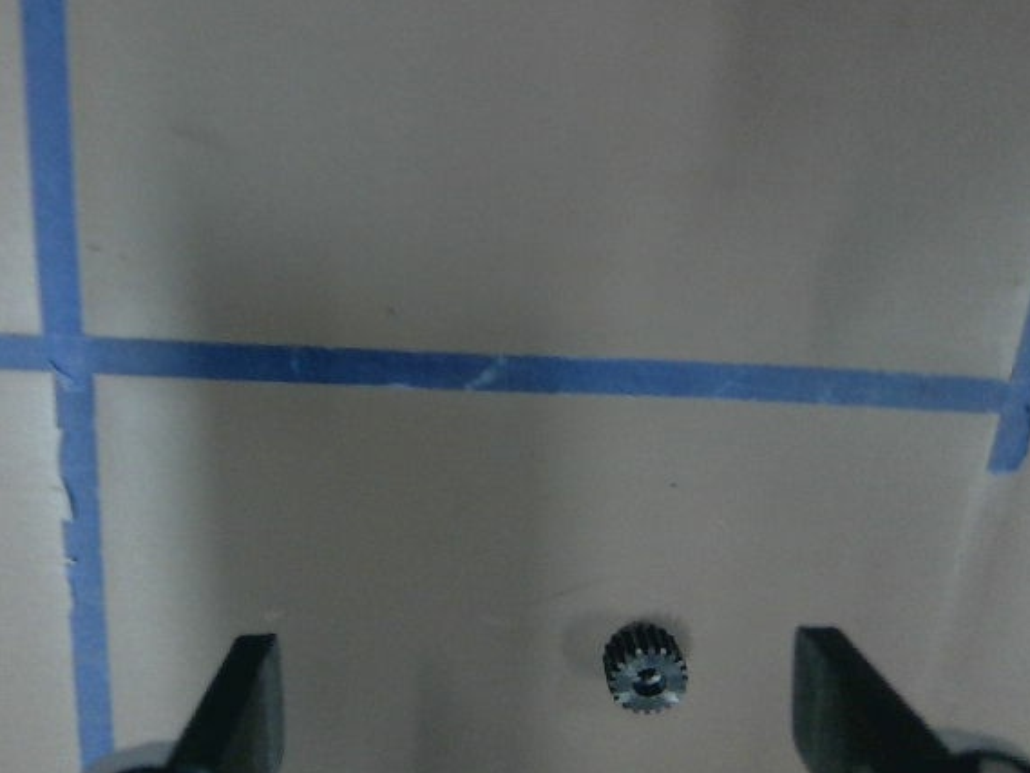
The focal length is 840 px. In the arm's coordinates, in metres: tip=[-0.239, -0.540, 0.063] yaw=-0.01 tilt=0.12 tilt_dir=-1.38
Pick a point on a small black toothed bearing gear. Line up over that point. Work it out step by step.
Small black toothed bearing gear: pixel (645, 665)
Where the gripper would land: (508, 510)
Gap right in the picture ≈ 0.036 m
Gap up in the picture ≈ -0.044 m
Picture right, in the arm's axes = (cos(yaw), sin(yaw)) = (cos(-0.01), sin(-0.01)) = (1.000, -0.010)
Picture up, in the arm's axes = (-sin(yaw), cos(yaw)) = (0.010, 1.000)
Move = gap right * picture right + gap up * picture up = 0.036 * (1.000, -0.010) + (-0.044) * (0.010, 1.000) = (0.036, -0.044) m
Goal = tip + move = (-0.239, -0.540) + (0.036, -0.044) = (-0.203, -0.584) m
Distance to move = sqrt(0.036^2 + (-0.044)^2) = 0.057 m
Lined up to begin with (within 0.02 m)? 0.057 >= 0.02, so no
